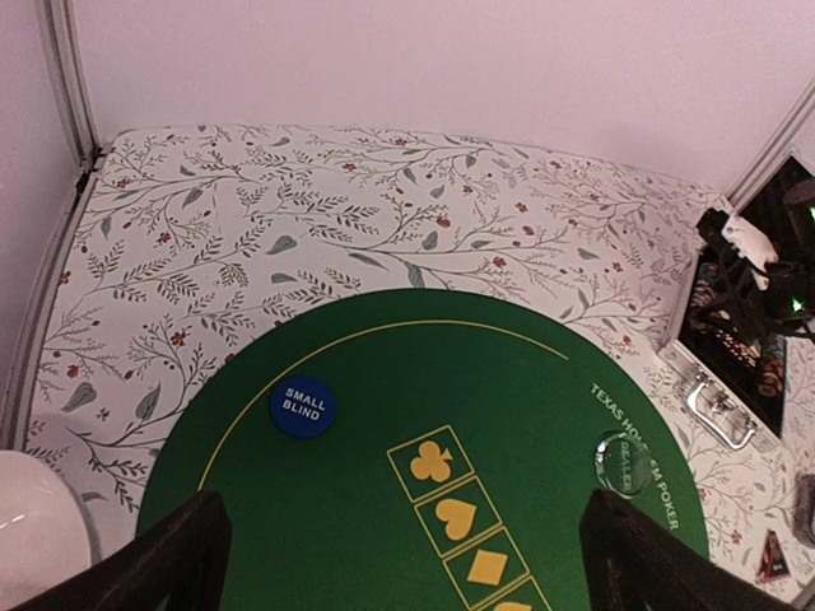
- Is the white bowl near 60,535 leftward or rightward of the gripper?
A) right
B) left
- B
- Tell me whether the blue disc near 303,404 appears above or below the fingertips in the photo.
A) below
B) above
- B
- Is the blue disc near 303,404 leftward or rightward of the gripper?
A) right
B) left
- B
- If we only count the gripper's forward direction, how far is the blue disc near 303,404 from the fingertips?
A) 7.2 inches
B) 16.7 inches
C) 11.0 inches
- A
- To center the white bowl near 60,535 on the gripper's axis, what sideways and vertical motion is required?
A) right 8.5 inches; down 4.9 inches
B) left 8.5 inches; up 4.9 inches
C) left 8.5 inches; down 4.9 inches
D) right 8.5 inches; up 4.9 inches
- C
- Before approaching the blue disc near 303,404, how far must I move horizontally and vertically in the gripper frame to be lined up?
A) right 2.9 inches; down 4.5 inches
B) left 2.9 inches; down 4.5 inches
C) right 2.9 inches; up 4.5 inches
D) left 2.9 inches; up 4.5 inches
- B
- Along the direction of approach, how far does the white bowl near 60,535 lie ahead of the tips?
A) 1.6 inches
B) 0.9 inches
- A
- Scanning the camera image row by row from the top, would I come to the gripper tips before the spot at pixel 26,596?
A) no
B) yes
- B
